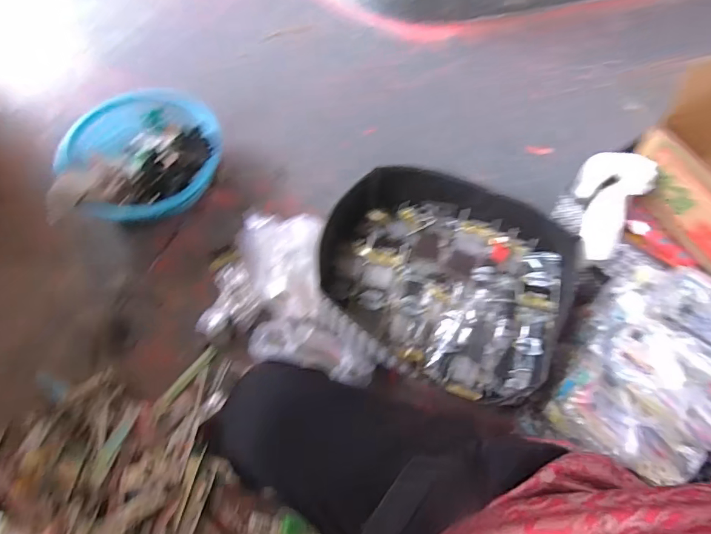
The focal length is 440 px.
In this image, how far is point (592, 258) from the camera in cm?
74.9

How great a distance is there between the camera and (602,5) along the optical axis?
4.047 ft

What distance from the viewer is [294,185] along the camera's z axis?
40.10 inches

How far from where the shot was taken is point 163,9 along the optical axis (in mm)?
1353

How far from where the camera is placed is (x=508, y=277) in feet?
2.657

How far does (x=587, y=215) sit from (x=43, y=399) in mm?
1018

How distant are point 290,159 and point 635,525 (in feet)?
3.224

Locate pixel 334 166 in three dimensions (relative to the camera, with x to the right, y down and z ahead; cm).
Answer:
(-5.0, -24.3, 105.7)

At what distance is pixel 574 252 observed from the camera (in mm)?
759

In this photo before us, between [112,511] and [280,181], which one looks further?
[280,181]

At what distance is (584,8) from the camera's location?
1.245m

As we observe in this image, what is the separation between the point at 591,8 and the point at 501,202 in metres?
0.879

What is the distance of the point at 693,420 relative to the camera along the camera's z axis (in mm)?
596

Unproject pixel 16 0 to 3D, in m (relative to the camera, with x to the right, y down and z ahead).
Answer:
(-1.014, -0.795, 1.303)

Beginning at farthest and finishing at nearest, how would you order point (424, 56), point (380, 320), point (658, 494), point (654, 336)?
1. point (424, 56)
2. point (380, 320)
3. point (654, 336)
4. point (658, 494)

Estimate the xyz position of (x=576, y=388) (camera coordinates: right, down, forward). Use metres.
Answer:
(0.332, 0.183, 0.654)

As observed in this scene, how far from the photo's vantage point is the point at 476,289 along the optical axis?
80.2cm

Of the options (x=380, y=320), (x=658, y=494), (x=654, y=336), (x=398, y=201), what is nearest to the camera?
(x=658, y=494)

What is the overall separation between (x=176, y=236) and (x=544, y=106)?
0.975 meters

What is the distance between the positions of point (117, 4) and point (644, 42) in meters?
1.584

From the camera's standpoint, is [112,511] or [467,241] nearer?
[112,511]

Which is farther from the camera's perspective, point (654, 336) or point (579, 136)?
point (579, 136)

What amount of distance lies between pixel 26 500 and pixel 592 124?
1.388 metres
